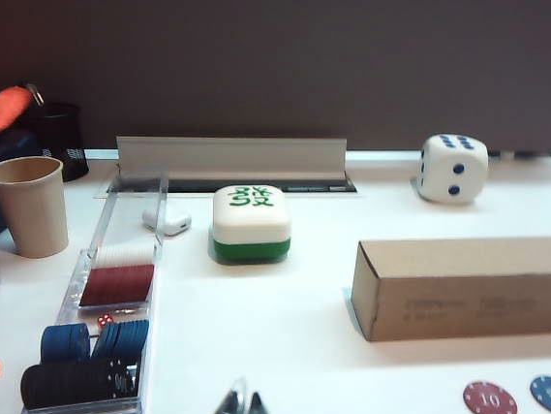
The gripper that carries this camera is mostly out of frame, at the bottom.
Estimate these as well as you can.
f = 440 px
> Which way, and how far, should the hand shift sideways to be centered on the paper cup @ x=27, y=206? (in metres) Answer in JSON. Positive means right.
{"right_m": -0.255}
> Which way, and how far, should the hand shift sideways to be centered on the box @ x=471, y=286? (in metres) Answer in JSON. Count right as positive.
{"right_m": 0.165}
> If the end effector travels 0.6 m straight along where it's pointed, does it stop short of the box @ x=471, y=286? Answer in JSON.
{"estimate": false}
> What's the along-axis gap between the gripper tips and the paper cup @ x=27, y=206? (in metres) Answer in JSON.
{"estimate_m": 0.339}
